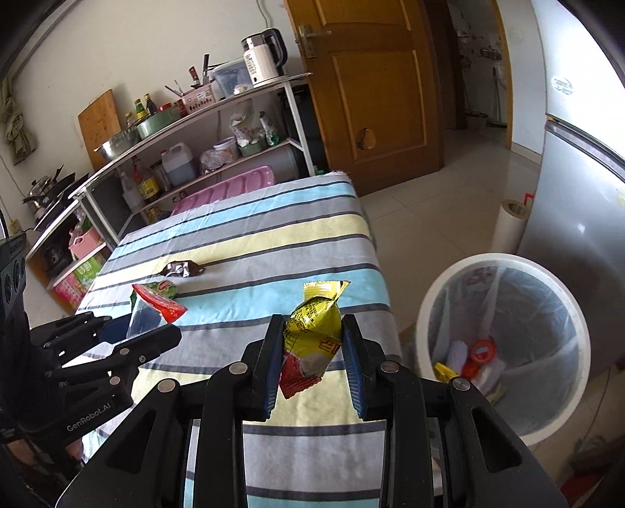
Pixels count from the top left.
Q1. Compute the depth of the bin at column 504, row 262 in camera coordinates.
A1. approximately 246 mm

Q2. Compute the depth of the yellow wrapper at column 314, row 332 in camera coordinates.
A2. approximately 108 mm

Q3. Compute the depth of the spot at pixel column 436, row 347 in camera coordinates.
A3. approximately 291 mm

